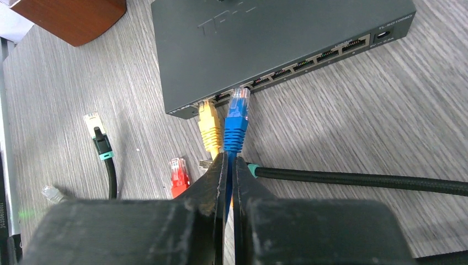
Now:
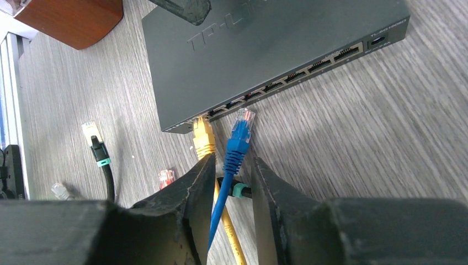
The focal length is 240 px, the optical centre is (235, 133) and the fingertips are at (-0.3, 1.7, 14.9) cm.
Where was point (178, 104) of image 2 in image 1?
[186, 86]
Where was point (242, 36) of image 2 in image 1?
[254, 23]
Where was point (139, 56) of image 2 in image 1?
[144, 48]
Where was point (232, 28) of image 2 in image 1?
[244, 16]
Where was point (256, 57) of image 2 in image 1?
[267, 44]
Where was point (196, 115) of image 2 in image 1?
[202, 98]
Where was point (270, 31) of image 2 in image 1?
[282, 19]
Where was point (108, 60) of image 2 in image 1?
[109, 55]
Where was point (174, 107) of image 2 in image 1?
[181, 90]
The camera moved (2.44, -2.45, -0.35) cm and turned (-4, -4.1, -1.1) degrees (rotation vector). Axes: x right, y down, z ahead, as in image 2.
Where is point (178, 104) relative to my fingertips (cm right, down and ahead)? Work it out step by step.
In image 1: (186, 86)
Lens distortion: small
Without the rotation = (186, 86) rotated by (4, 4.1, 1.1) degrees = (204, 68)
Parallax in y = 68 − 104 = -36 px
Pixels from centre = 68 − 133 = -65 px
Depth = (focal length × move down − pixels from centre × move ahead) / parallax = (240 × (-2.45) − (-65) × (-0.35)) / (-36) = (-588 − 22.75) / (-36) = -610.75 / (-36) = 17.0 cm
Right of the camera = (x − centre x) × depth / focal length = (178 − 235) × 17.0 / 240 = -4.0 cm
Down from the camera = (y − centre y) × depth / focal length = (104 − 133) × 17.0 / 240 = -2.1 cm
From the fingertips = (right, down, depth) − fingertips = (-4.0, -2.1, 17.0) − (-0.3, 1.7, 14.9) = (-3.7, -3.8, 2.1) cm
Between the fingers? no
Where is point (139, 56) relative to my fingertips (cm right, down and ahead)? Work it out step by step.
In image 1: (144, 48)
Lens distortion: small
Without the rotation = (144, 48) rotated by (4, 4.1, 1.1) degrees = (163, 29)
Parallax in y = 29 − 56 = -27 px
Pixels from centre = 29 − 133 = -104 px
Depth = (focal length × move down − pixels from centre × move ahead) / parallax = (240 × (-2.45) − (-104) × (-0.35)) / (-27) = (-588 − 36.4) / (-27) = -624.4 / (-27) = 23.1 cm
Right of the camera = (x − centre x) × depth / focal length = (139 − 235) × 23.1 / 240 = -9.2 cm
Down from the camera = (y − centre y) × depth / focal length = (56 − 133) × 23.1 / 240 = -7.4 cm
From the fingertips = (right, down, depth) − fingertips = (-9.2, -7.4, 23.1) − (-0.3, 1.7, 14.9) = (-8.9, -9.1, 8.2) cm
Between the fingers? no
